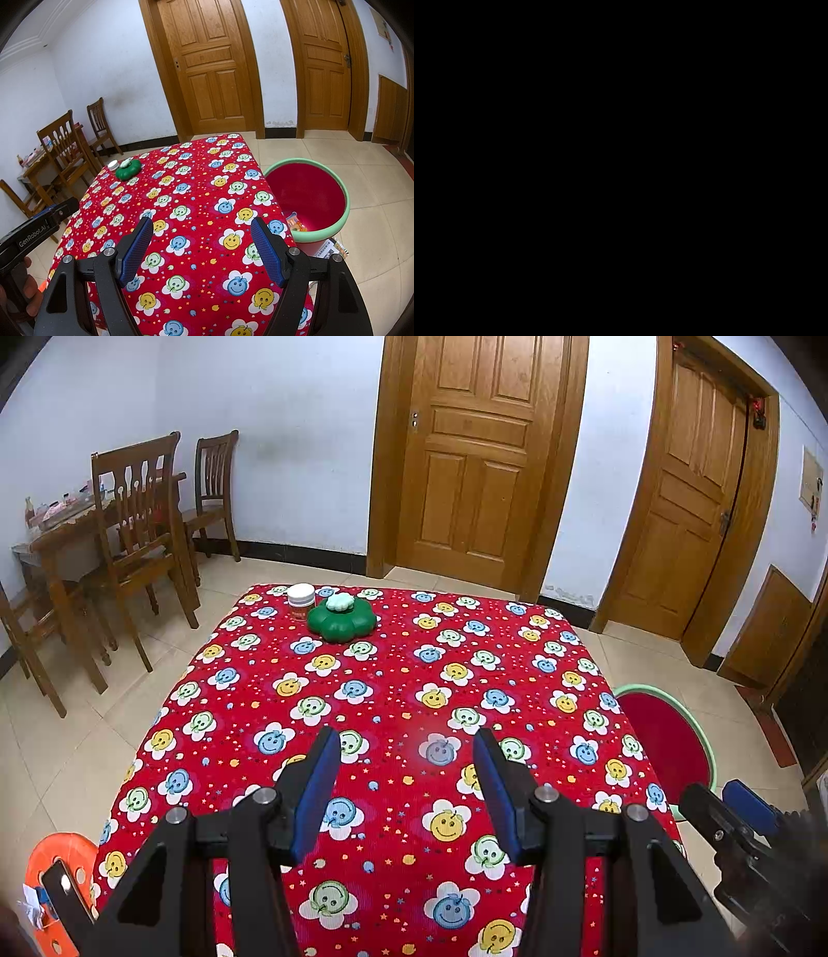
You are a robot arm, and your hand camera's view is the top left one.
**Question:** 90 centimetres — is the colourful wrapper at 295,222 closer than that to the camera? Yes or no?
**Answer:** yes

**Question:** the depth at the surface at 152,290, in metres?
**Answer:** roughly 0.184 metres

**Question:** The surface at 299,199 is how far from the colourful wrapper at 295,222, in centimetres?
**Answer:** roughly 8.3 centimetres

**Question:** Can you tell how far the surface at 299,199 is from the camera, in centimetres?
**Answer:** roughly 44.4 centimetres

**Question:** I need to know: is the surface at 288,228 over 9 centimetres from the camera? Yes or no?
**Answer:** yes

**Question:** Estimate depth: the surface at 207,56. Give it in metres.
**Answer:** roughly 1.327 metres

